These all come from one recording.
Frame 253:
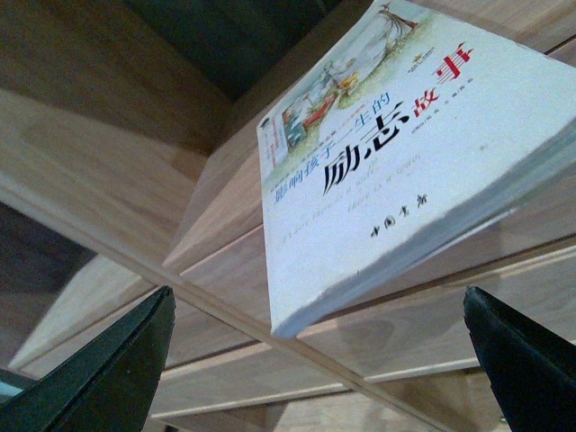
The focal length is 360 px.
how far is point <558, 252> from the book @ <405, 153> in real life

approx. 18.9cm

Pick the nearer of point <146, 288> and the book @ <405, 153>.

the book @ <405, 153>

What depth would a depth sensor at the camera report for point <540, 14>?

approx. 14.5cm

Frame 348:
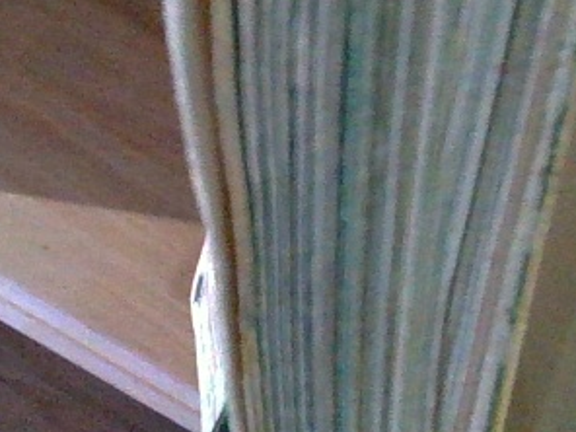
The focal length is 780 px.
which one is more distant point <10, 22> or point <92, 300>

point <10, 22>

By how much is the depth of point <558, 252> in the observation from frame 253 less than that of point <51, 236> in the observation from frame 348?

12.7cm

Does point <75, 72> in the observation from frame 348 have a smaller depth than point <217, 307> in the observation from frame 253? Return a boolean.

false

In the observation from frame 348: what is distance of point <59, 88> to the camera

approx. 44.2cm

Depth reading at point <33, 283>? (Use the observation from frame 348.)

approx. 36.4cm

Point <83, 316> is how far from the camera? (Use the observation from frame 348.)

approx. 36.5cm

